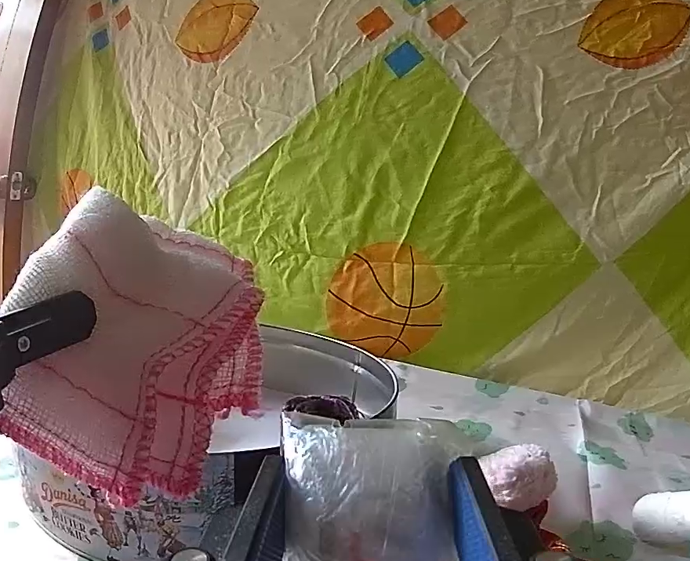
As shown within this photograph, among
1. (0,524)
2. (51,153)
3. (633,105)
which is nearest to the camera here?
(0,524)

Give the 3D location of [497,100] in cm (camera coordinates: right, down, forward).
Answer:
(16.8, -20.8, 49.8)

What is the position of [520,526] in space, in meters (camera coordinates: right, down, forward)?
(0.035, 0.048, 0.082)

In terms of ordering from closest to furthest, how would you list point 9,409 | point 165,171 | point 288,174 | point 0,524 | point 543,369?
point 9,409
point 0,524
point 543,369
point 288,174
point 165,171

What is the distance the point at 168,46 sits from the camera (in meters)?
0.66

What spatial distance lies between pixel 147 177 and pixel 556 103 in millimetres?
571

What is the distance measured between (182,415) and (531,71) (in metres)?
0.51

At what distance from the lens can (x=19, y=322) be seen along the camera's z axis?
0.13 m

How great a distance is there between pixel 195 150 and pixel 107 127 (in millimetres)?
208

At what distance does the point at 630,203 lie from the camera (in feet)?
1.50

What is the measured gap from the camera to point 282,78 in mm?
591

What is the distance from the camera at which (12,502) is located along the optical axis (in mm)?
206

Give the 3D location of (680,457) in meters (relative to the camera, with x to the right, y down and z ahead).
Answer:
(0.327, 0.161, 0.362)

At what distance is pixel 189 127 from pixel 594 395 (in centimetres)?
64.7

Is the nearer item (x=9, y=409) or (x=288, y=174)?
(x=9, y=409)

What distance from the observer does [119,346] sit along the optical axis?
16.1 cm

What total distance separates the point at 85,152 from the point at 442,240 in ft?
2.04

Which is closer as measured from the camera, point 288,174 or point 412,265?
point 412,265

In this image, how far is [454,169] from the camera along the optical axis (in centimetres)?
52.2

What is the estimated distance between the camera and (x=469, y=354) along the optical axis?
1.820 ft

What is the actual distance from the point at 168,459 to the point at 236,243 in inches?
19.69

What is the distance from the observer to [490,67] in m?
0.50

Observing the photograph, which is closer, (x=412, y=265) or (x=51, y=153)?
(x=412, y=265)
